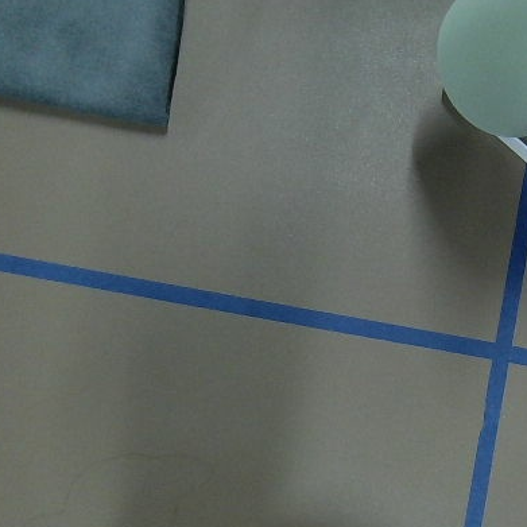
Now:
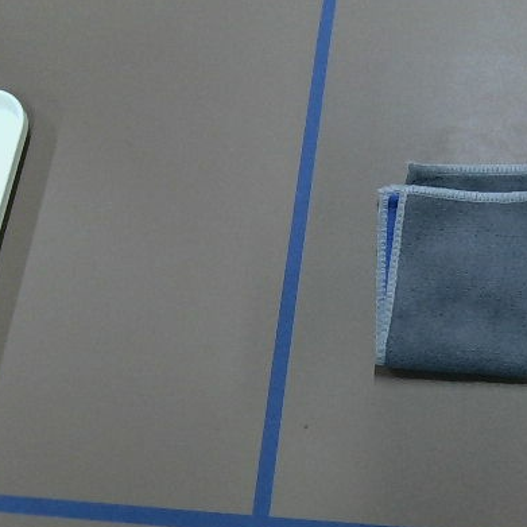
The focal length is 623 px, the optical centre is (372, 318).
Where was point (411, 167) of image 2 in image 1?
out of view
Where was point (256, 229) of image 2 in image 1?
out of view
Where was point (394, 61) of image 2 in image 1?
out of view
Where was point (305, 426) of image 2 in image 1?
out of view
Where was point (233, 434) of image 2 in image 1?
out of view
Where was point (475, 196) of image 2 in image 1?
out of view
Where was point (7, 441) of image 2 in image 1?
out of view
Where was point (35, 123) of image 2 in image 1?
out of view
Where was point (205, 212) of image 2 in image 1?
out of view
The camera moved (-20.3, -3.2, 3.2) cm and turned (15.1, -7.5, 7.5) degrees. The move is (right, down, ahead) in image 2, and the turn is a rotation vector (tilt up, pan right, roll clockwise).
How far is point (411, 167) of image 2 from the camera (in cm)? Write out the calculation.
Same point in image 1: out of view, so can't triangulate
Depth: about 39.2 cm
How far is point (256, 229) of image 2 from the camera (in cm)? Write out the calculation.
Same point in image 1: out of view, so can't triangulate
Depth: about 40.7 cm
